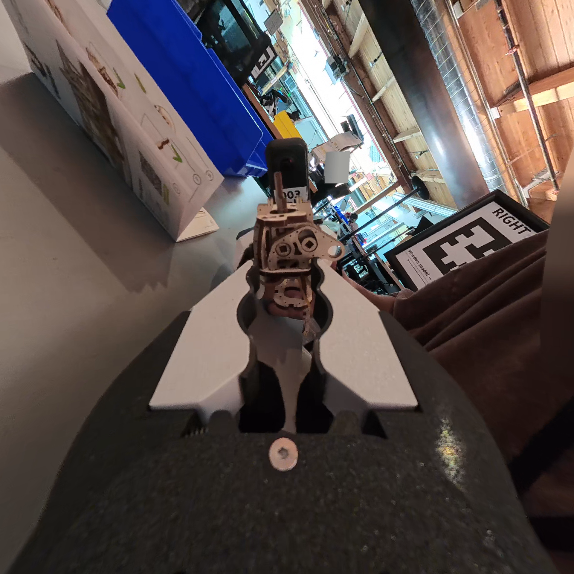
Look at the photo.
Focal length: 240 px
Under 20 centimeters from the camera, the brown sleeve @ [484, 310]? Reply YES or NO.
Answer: NO
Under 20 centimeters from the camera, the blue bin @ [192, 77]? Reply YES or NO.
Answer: NO
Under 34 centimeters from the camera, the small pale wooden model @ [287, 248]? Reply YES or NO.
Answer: YES
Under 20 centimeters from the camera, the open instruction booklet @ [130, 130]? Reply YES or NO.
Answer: YES
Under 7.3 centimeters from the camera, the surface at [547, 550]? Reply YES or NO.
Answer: NO
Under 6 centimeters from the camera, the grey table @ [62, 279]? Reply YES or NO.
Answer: NO
